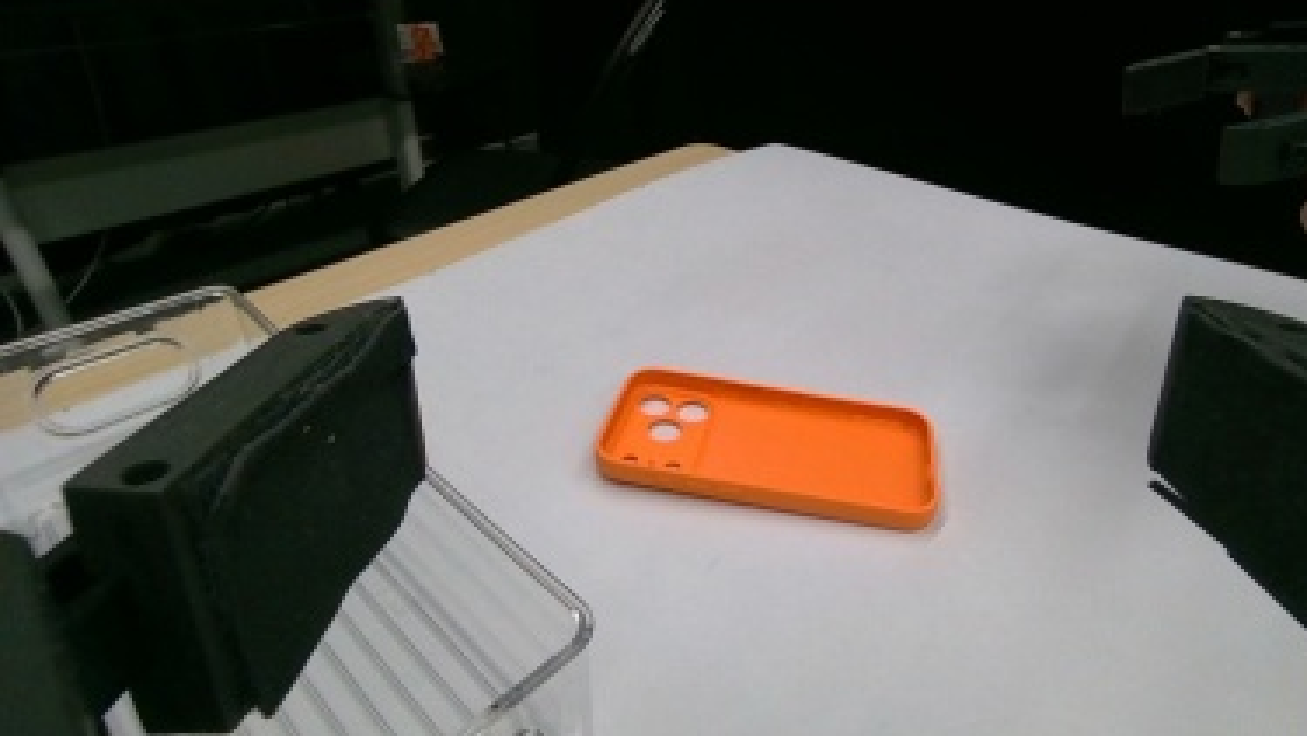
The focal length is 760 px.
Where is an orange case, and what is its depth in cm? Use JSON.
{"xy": [705, 437], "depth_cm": 36.6}
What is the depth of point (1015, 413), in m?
0.398
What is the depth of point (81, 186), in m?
1.348
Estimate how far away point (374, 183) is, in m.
2.185
